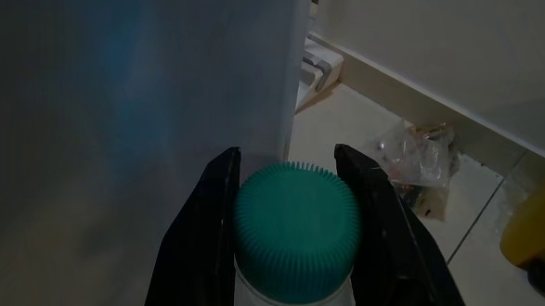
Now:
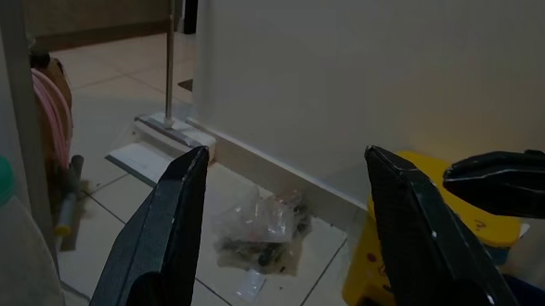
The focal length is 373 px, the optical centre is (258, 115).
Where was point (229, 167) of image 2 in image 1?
[357, 89]
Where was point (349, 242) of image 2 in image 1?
[508, 188]
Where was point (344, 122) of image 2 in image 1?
[528, 45]
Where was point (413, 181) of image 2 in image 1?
on the gripper
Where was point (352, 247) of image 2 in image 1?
[511, 193]
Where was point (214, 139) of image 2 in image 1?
[341, 57]
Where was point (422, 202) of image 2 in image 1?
on the gripper
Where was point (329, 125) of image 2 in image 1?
[502, 47]
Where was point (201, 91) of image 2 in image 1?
[328, 1]
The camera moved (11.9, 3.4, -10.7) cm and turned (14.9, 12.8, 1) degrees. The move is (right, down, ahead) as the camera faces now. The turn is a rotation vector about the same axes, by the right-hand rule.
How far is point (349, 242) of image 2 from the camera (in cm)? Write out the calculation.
Same point in image 1: (508, 188)
Lens distortion: small
With the camera's turn undone = (508, 188) rotated by (-14.9, -12.8, -1) degrees = (418, 278)
Disparity in x = 418 - 349 = 69 px
Pixels from centre = 418 - 258 = 160 px
Depth = (focal length · move right - pixels from centre · move ahead) / disparity = (373 · 11.9 - 160 · (-10.7)) / 69 = (4438.7 - (-1712)) / 69 = 6150.7 / 69 = 89.1 cm
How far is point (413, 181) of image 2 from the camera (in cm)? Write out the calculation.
Same point in image 1: it moves with the camera, so can't triangulate
Estimated depth ≈ 8.4 cm
